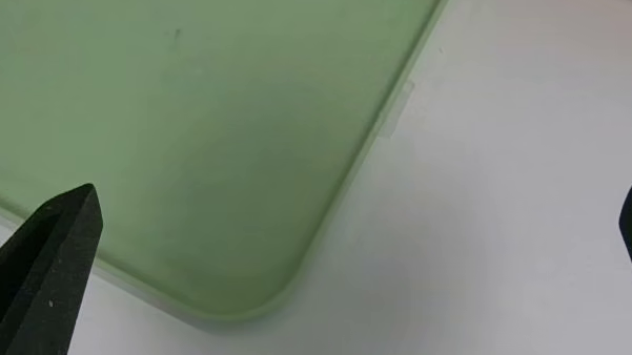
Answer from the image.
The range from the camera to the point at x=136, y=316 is 0.282 m.
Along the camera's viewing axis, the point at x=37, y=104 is 0.318 m out.
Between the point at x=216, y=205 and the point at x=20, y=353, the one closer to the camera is the point at x=20, y=353.
